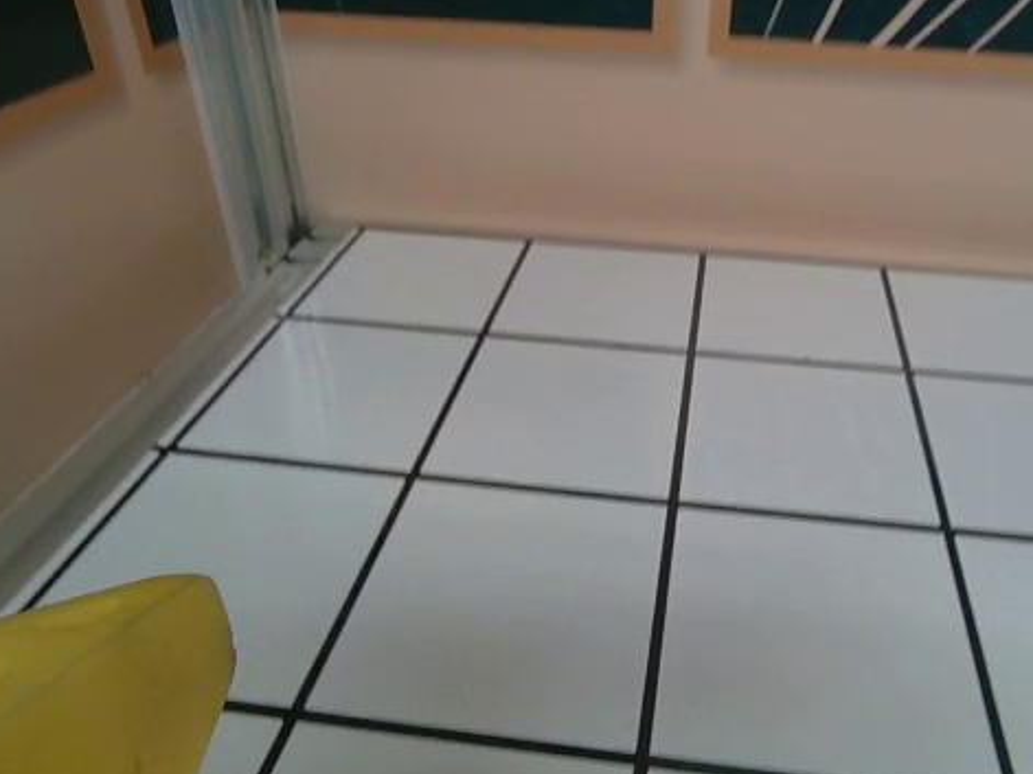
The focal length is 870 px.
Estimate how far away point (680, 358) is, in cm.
40.4
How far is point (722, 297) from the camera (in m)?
0.453
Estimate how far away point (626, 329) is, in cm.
42.3
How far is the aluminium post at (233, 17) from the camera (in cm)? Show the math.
Physical size ≈ 5.2 cm
Opposite edges: (179, 30), (273, 9)
Size in pixels = √((273 − 179)² + (30 − 9)²) = 96 px
Depth = focal length × physical size / size in pixels = 870 × 5.2 / 96 = 47.1 cm
